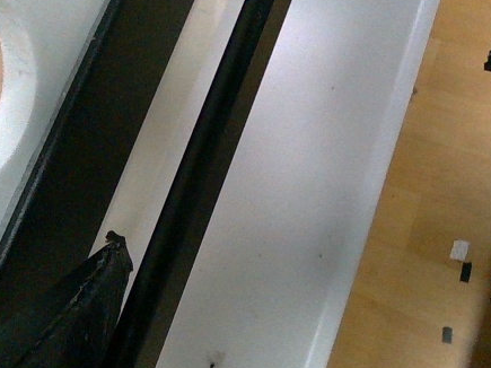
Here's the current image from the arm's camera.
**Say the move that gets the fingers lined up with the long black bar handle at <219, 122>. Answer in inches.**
0.7 inches to the left and 1.0 inches up

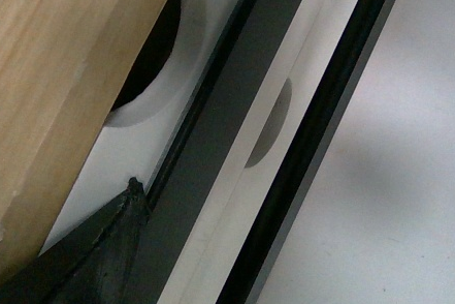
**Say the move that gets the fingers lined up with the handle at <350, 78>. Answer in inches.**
0.5 inches to the right and 0.8 inches up

